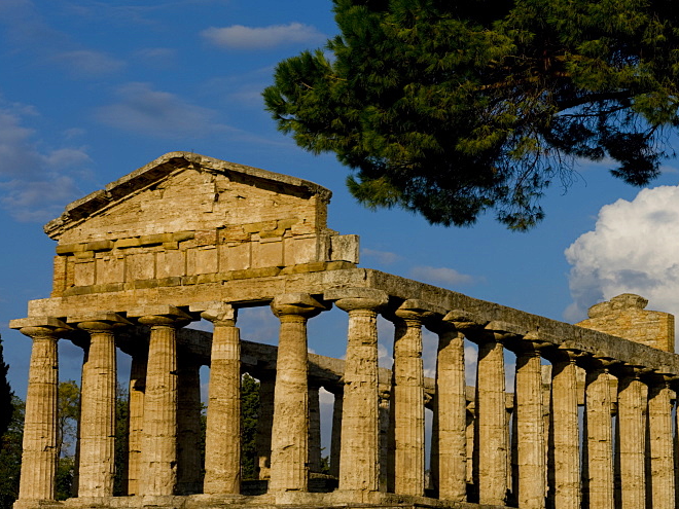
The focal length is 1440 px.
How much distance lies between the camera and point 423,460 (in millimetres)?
37799

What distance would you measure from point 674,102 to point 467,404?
3064 centimetres

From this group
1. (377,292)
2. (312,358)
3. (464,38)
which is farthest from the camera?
(312,358)

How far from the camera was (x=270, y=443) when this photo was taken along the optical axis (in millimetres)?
46427

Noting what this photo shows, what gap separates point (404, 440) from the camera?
3766 cm

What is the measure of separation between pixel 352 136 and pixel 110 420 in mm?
14391

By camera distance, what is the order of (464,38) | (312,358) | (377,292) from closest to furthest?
(464,38) → (377,292) → (312,358)

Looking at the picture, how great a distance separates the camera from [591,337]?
148 ft

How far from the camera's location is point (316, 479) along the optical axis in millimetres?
44670

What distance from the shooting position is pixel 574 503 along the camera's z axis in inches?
1710

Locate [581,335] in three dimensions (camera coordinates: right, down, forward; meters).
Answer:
(7.56, 2.54, 44.63)

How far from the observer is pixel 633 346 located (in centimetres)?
4768

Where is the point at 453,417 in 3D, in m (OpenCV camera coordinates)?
(3.11, 4.48, 39.17)

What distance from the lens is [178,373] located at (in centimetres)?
4326

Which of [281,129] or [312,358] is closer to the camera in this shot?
[281,129]

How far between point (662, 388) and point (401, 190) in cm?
2237

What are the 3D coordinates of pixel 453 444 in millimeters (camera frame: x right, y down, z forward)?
(3106, 5201, 39101)

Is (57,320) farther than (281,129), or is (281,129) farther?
(57,320)

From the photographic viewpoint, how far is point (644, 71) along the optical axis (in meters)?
26.0

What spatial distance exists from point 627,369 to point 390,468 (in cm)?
1239

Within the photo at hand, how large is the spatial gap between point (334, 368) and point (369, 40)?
21.6m

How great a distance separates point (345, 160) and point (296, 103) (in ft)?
5.26
